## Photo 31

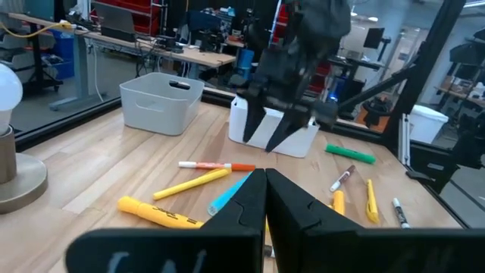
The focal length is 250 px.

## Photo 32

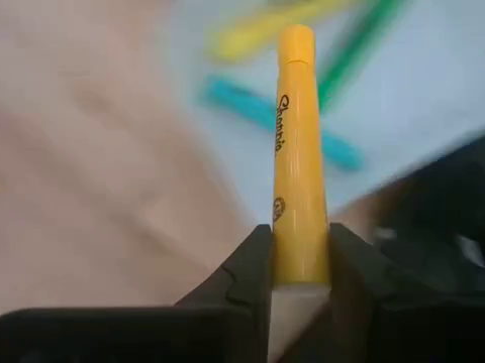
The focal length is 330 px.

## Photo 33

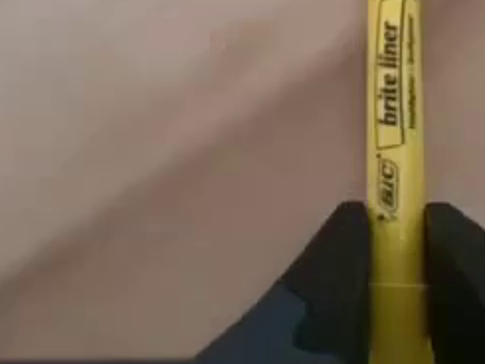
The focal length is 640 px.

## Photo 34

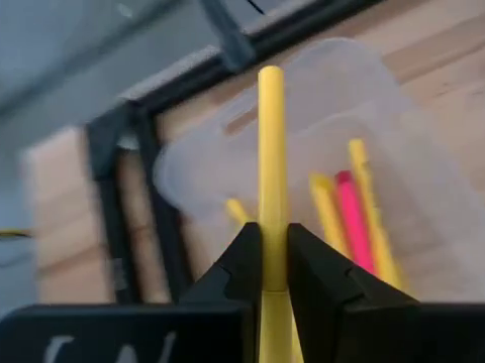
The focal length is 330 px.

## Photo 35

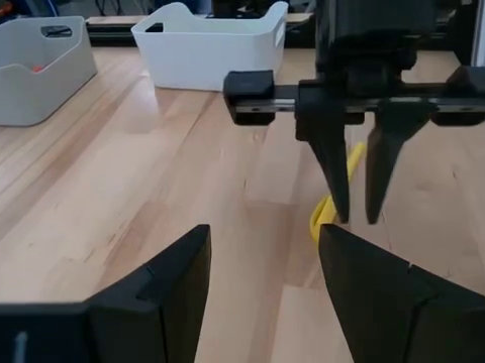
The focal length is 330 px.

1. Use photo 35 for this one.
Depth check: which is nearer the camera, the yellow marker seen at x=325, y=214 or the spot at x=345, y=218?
The spot at x=345, y=218
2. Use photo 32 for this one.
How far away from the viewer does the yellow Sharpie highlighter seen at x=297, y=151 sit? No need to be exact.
0.1 metres
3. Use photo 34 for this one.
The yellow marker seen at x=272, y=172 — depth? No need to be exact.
0.1 metres
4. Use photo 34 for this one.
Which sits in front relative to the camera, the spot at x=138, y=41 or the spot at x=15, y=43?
The spot at x=138, y=41
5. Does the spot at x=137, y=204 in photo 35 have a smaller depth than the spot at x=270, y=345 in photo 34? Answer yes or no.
No
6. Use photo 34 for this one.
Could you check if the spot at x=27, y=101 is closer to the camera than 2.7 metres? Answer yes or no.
Yes
